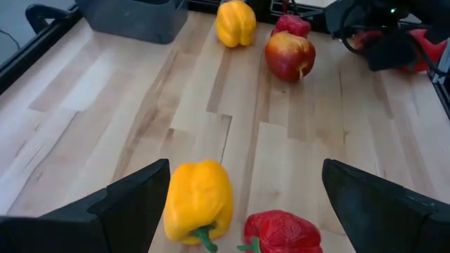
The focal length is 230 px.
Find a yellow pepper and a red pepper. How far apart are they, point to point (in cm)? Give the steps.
Yellow pepper: pixel (198, 200), depth ≈ 21.3 cm
Red pepper: pixel (282, 232), depth ≈ 21.2 cm
Difference in the image plane ≈ 8.4 cm
Depth difference = 21.3 - 21.2 = 0.1 cm
Total distance = √(difference in the image plane² + depth difference²) = √(8.4² + 0.1²) = 8.4 cm
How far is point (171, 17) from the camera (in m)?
0.417
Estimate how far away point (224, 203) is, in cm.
21.8
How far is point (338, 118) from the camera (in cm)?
37.1
